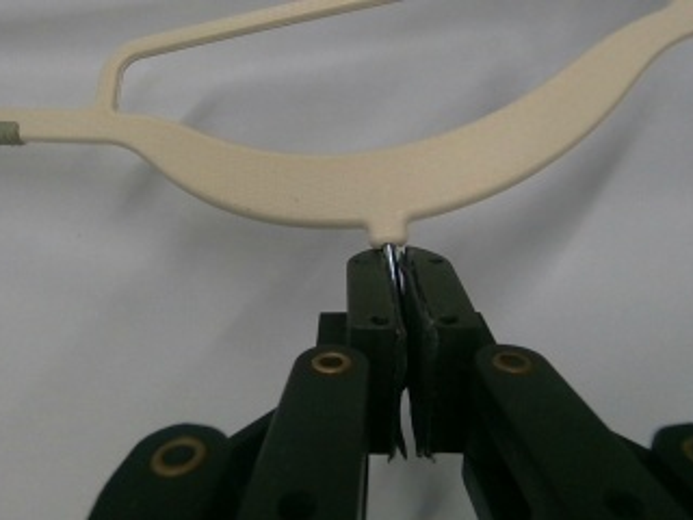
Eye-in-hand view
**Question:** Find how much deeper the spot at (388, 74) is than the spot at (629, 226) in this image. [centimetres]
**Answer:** 2.9 centimetres

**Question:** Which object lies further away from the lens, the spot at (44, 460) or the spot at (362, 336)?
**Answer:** The spot at (44, 460)

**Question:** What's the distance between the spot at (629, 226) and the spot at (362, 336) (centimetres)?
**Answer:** 10.3 centimetres

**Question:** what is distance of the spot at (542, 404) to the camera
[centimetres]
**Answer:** 6.2 centimetres

